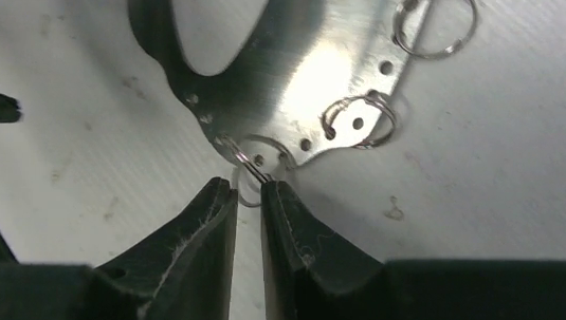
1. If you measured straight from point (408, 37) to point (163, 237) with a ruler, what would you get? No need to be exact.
about 4 inches
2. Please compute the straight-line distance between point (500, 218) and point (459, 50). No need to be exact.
about 2 inches
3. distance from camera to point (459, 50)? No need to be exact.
about 5 inches
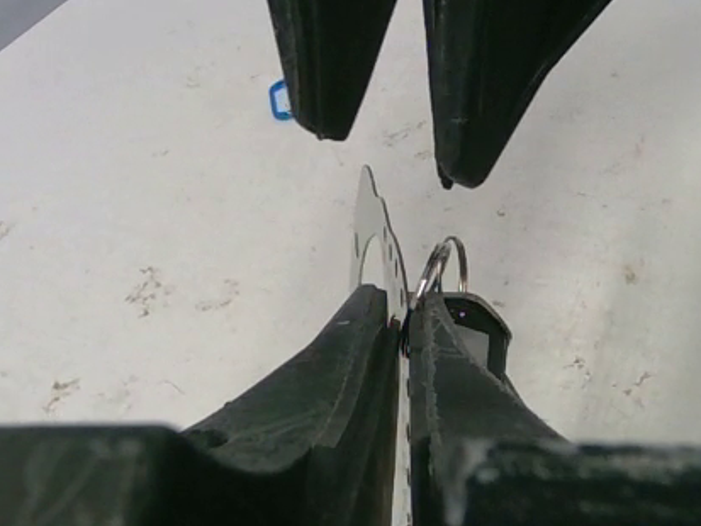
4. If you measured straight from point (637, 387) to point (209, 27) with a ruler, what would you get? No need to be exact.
about 19 inches
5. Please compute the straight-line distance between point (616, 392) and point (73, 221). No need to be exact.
about 14 inches
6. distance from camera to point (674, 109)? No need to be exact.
about 17 inches
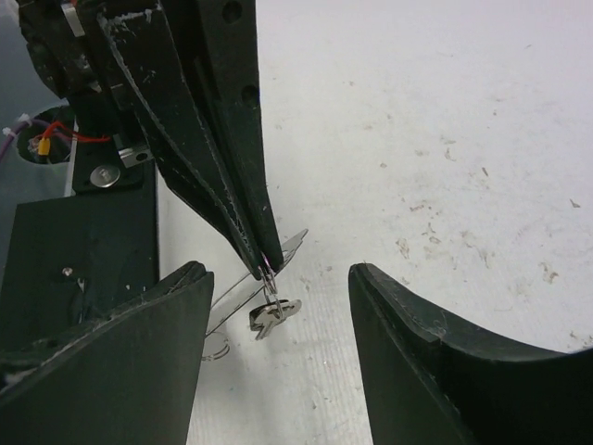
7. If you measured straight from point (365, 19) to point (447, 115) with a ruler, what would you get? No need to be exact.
about 8 inches
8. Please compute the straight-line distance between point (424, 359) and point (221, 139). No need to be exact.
about 5 inches
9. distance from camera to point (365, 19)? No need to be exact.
about 23 inches
